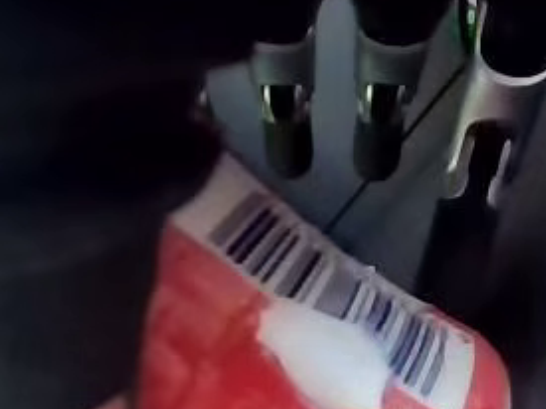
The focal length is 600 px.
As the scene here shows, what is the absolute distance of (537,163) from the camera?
0.170 m

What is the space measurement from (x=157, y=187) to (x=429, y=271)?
114mm

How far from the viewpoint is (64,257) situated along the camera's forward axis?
2.35 inches

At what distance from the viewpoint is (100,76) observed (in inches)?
2.04

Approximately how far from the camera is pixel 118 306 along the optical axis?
6.8 centimetres

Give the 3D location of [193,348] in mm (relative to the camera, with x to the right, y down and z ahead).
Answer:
(-13, 24, 99)

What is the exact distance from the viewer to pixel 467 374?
0.340 feet

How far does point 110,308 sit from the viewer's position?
0.221 ft

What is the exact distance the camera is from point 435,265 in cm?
15.9

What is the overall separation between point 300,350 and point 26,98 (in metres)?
0.065

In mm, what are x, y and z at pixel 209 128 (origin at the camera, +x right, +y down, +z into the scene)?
(-7, -8, 67)

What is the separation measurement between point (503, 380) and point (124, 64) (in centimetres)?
8.9

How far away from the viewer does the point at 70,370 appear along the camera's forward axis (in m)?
0.068

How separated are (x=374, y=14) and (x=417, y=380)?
78 mm

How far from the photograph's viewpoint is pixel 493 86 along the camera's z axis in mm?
126

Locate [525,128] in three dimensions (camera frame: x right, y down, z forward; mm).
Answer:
(57, -17, 135)

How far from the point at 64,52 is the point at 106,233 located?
0.061 feet

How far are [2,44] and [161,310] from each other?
6.1cm
